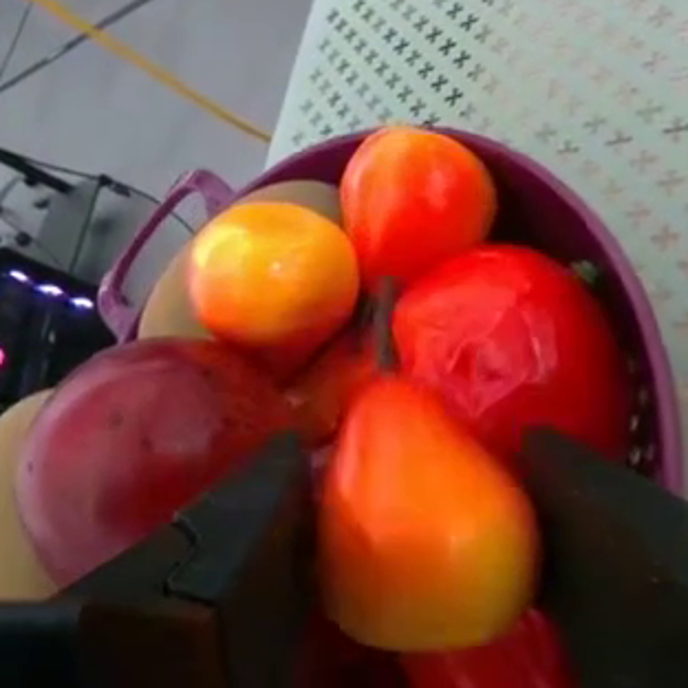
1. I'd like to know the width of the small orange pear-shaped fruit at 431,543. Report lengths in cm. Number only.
2.7
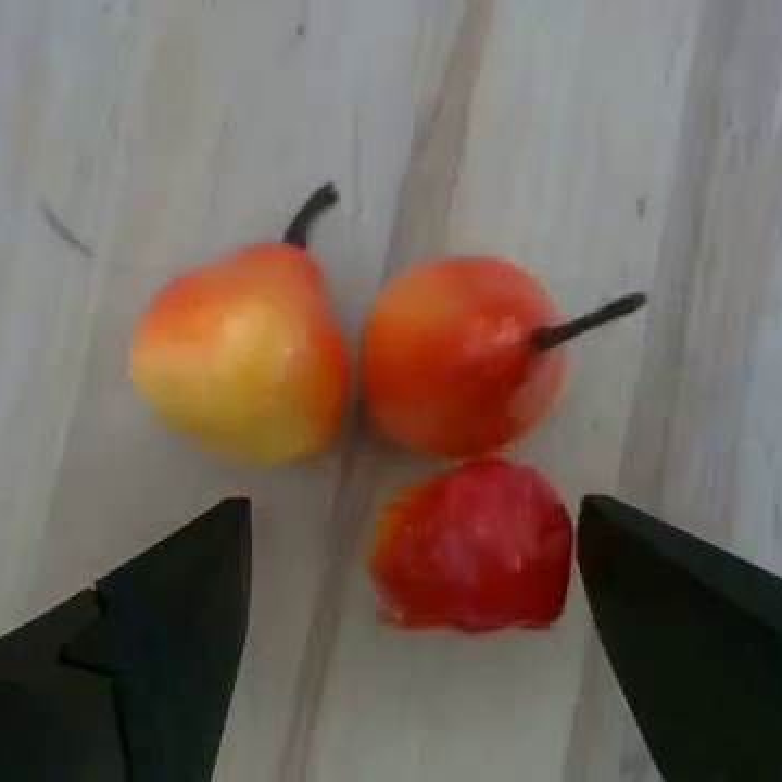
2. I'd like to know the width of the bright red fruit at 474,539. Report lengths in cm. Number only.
2.8
